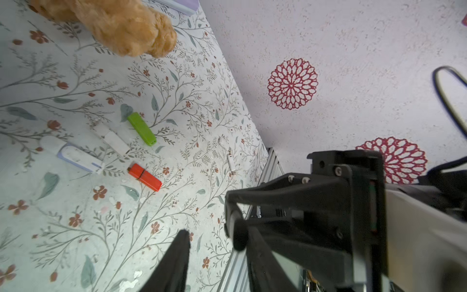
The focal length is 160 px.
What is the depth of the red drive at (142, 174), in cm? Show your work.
Actual span ≈ 5.8 cm
Edges: (130, 166), (160, 187)
Span in the image = √((160 - 130)² + (187 - 166)²) = 37 px
Distance from the camera = focal length × actual span / span in the image = 160 × 5.8 / 37 = 25.1 cm
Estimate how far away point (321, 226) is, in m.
0.131
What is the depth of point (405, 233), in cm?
10.1
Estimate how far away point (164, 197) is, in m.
0.293
